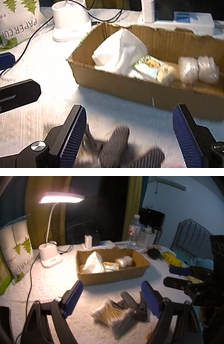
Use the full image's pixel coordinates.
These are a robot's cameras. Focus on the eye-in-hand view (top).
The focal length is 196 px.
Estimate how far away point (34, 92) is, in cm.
13.7
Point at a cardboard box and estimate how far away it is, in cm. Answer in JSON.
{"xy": [151, 94], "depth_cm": 27.0}
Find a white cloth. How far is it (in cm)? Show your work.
Pixel: (121, 51)
Opposite edges: (104, 40), (131, 68)
Size in pixels = √((131 - 104)² + (68 - 40)²) = 39 px
True size ≈ 6.7 cm
Depth = focal length · true size / size in pixels = 196 · 6.7 / 39 = 33.7 cm
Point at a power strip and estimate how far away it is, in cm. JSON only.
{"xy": [183, 18], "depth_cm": 46.9}
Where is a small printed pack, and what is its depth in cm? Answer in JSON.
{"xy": [151, 65], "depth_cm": 33.1}
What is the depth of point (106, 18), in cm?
54.0
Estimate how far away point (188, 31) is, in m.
0.332
